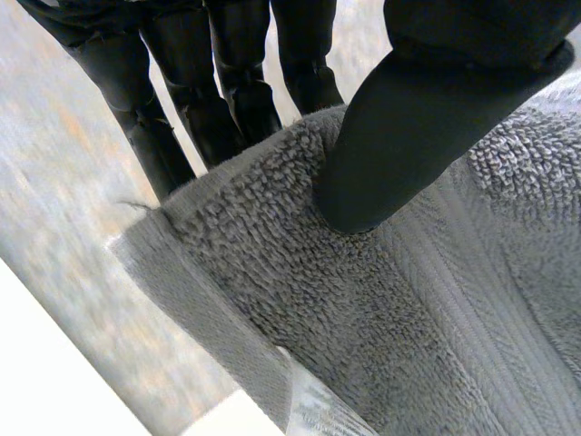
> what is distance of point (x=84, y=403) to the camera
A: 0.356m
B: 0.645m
B
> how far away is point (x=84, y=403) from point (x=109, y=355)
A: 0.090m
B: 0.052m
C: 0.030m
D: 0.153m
A
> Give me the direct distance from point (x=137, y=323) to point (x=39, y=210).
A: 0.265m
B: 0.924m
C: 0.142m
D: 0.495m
A
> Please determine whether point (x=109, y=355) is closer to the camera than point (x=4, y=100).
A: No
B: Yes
A
